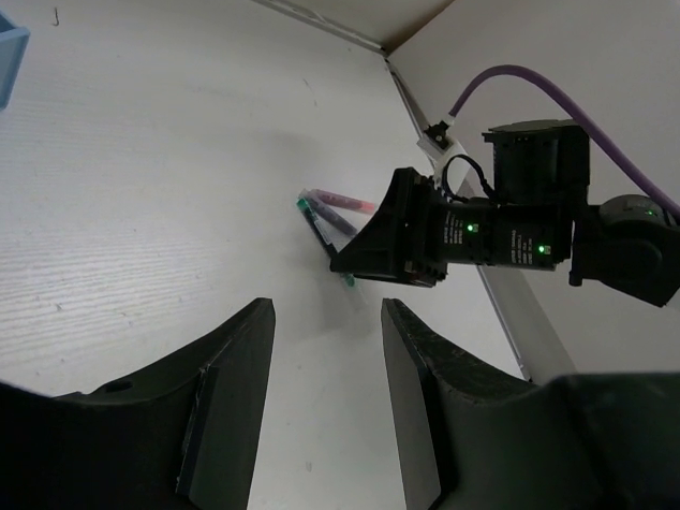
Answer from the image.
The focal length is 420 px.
From where the picture was taken, the point at (301, 217) is about 46.1 cm away.
When the point at (80, 358) and the point at (445, 306) are compared by camera distance, the farther is the point at (445, 306).
Of the point at (402, 414) and the point at (292, 334), the more remote from the camera is the point at (292, 334).
The point at (45, 391) and the point at (381, 111) differ in depth, and the closer of them is the point at (45, 391).
